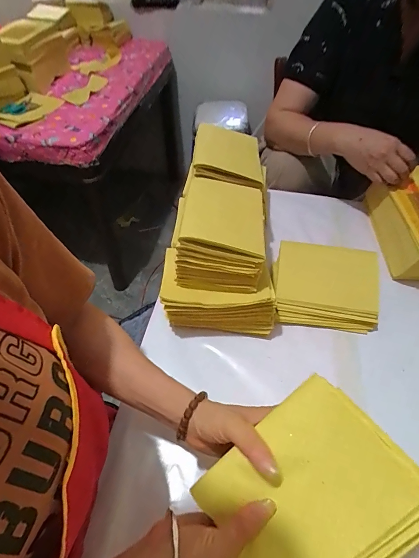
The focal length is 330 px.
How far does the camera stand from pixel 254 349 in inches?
20.39

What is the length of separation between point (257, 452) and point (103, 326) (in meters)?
0.206

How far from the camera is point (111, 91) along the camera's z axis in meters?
1.270

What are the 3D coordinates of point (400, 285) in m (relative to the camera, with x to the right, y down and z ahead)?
(0.351, 0.012, 0.597)

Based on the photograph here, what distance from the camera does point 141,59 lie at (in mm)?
1467

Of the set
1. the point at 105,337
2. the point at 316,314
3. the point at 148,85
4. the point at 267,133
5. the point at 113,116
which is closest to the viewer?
the point at 105,337

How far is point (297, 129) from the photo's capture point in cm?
69.9

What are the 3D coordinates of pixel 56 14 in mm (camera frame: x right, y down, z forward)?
(-650, -1124, 1381)

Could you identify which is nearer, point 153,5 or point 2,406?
point 2,406

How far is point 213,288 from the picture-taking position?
1.559 ft

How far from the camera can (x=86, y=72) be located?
1.408 m

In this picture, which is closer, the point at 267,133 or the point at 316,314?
the point at 316,314

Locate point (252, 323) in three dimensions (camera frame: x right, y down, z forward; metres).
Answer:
(0.067, 0.069, 0.504)

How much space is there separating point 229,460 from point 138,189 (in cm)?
201.6

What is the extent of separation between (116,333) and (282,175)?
0.635 meters

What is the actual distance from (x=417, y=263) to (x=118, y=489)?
56.6cm

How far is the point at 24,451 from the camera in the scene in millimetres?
183

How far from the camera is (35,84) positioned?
1.225 m

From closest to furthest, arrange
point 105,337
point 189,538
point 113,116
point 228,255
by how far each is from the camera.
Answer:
1. point 189,538
2. point 105,337
3. point 228,255
4. point 113,116

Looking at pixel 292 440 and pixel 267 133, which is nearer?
pixel 292 440

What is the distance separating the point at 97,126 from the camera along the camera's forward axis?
44.30 inches

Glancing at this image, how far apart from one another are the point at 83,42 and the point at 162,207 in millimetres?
921

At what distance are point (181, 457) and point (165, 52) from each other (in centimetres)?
171.7
